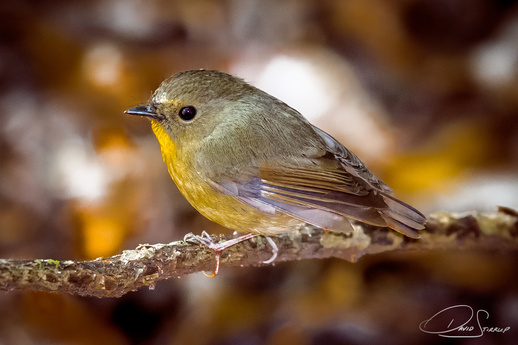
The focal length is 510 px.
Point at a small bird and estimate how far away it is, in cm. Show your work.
Location: (263, 162)
Opposite edges: (130, 108), (418, 237)
Apparent size = √((418 − 130)² + (237 − 108)²) = 316 px
True size ≈ 10.2 cm
Distance = focal length × true size ÷ apparent size = 510 × 10.2 ÷ 316 = 16.5 cm
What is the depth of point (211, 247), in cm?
16.5
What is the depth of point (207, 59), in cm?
23.6
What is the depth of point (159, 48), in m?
0.228
